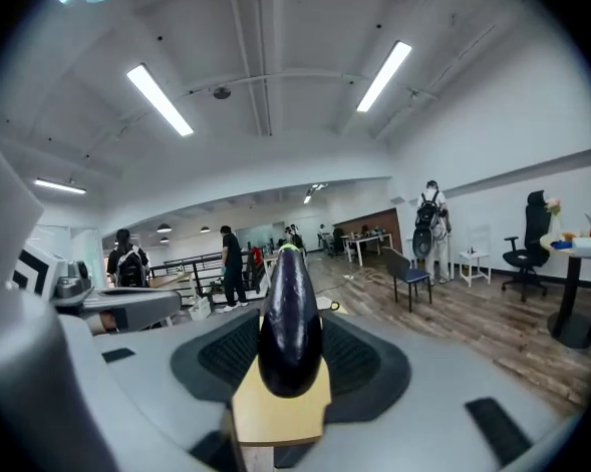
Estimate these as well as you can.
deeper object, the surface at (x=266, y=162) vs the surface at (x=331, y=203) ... the surface at (x=331, y=203)
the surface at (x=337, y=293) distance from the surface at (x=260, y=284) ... 192 cm
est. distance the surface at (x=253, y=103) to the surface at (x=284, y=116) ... 79 cm
